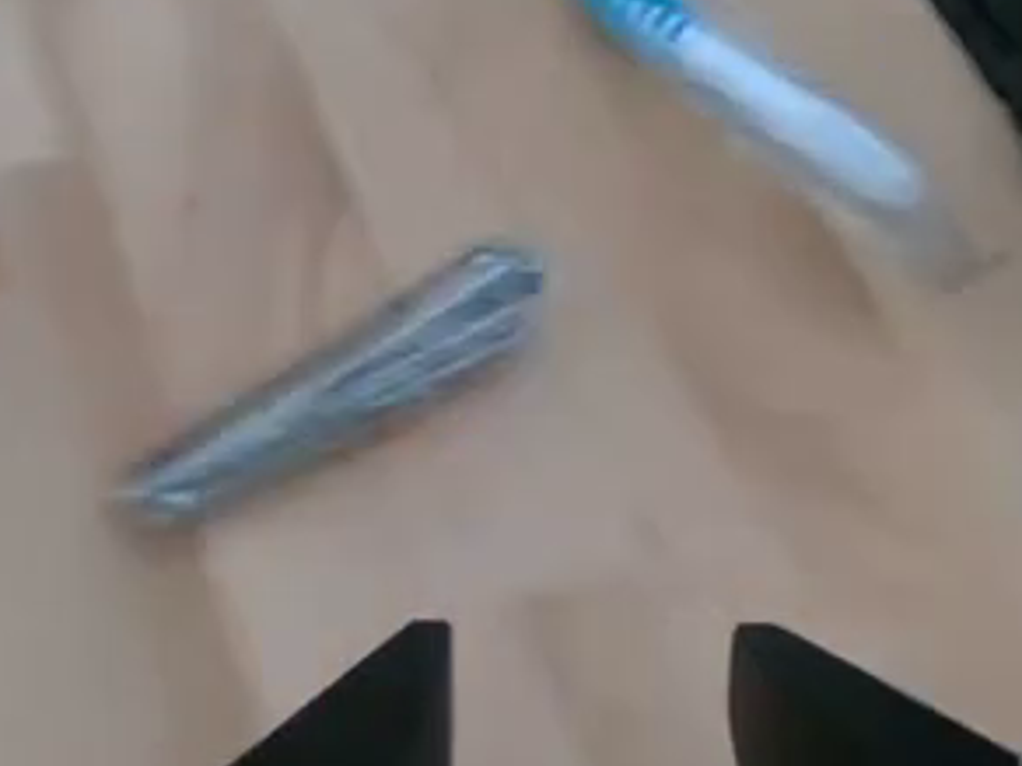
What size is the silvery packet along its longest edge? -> Approximately 0.081 meters
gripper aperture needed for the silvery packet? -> Approximately 0.018 meters
